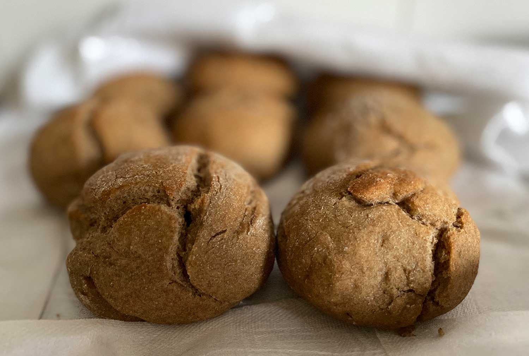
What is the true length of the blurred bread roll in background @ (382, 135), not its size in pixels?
Somewhere around 8.5 centimeters.
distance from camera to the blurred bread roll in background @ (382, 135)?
Looks like 37.6 centimeters.
